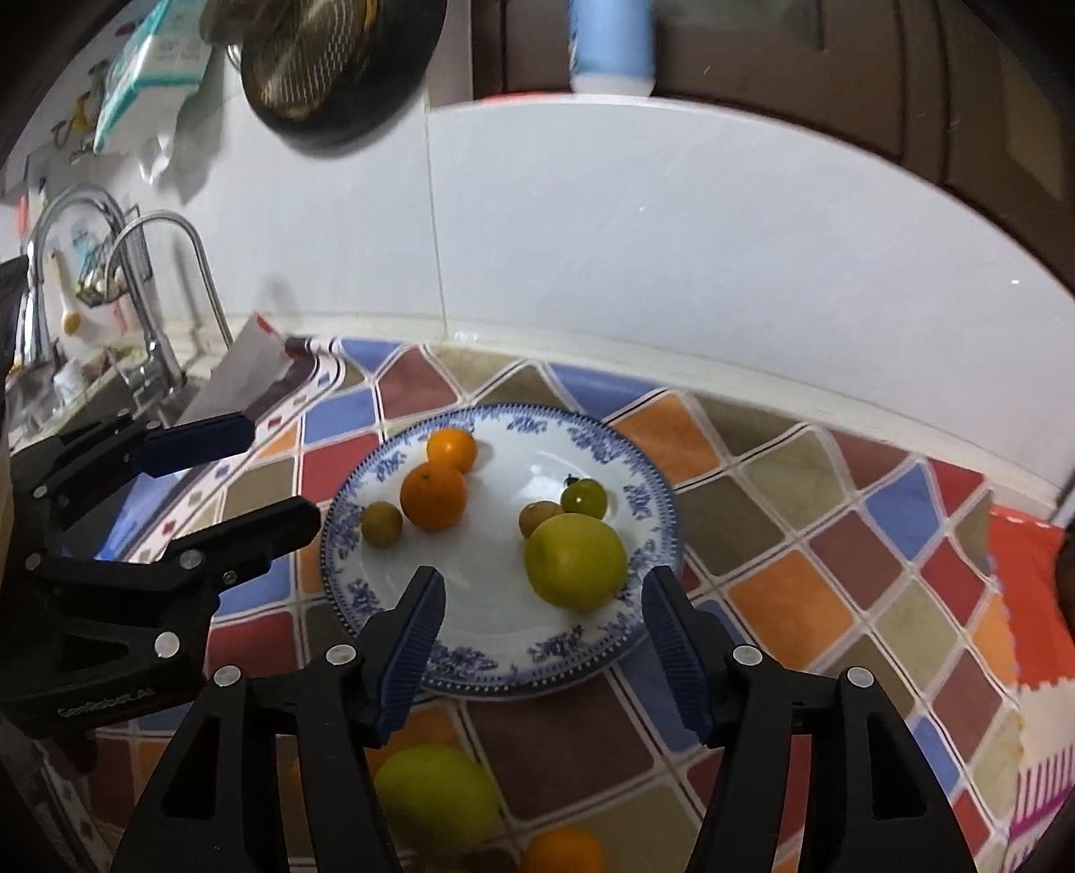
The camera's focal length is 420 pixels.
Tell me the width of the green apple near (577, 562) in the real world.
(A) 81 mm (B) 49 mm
B
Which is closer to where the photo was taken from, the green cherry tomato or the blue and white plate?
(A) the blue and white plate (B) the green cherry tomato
A
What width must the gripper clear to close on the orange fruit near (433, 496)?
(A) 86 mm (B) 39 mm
B
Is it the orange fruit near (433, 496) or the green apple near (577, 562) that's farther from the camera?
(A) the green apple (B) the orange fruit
B
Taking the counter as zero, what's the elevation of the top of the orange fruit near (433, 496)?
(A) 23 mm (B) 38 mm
B
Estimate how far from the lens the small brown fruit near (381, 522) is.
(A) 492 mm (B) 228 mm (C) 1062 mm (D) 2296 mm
B
